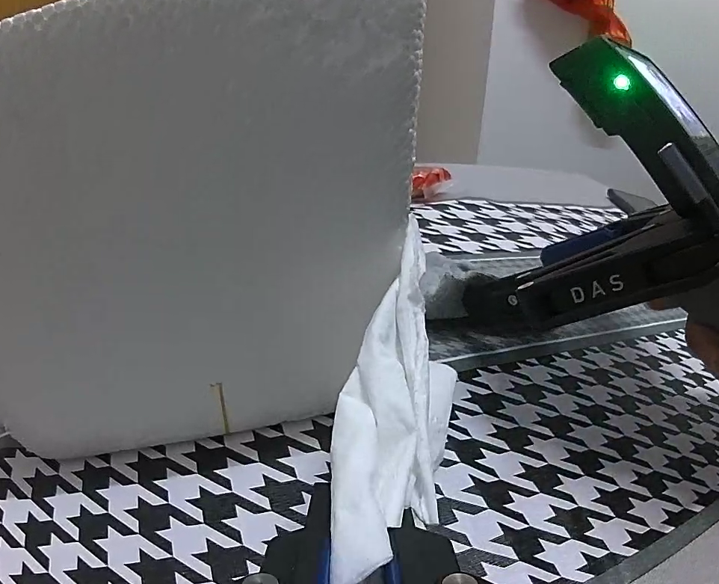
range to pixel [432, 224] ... 391 millimeters.
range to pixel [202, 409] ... 161 millimeters.
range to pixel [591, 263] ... 164 millimeters.
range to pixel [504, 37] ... 1250 millimeters.
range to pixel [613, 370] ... 224 millimeters.
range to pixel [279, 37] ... 110 millimeters.
